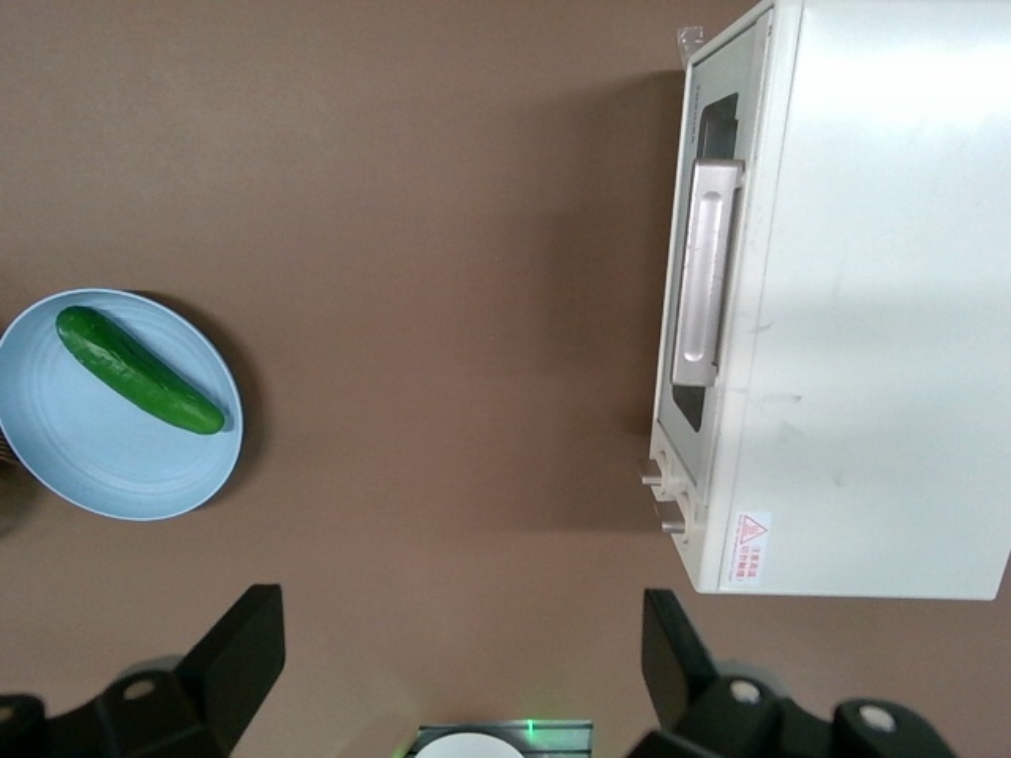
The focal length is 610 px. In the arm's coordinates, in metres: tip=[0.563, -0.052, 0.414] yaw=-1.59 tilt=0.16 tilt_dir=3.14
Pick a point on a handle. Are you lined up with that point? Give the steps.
Handle: pixel (714, 177)
Spot straight below the gripper: (501, 310)
Offset right in the image ≈ 0.126 m
Offset up in the image ≈ 0.105 m
Image right, in the arm's axes = (cos(yaw), sin(yaw)) = (cos(-1.59), sin(-1.59)) = (-0.019, -1.000)
Image up, in the arm's axes = (-sin(yaw), cos(yaw)) = (1.000, -0.019)
Move = offset right × image right + offset up × image up = 0.126 × (-0.019, -1.000) + 0.105 × (1.000, -0.019) = (0.103, -0.128) m
New position = tip + move = (0.563, -0.052) + (0.103, -0.128) = (0.666, -0.180) m
Distance to move = √(0.103² + (-0.128)²) = 0.164 m
Lined up (within 0.02 m)? 0.164 ≥ 0.02, so no
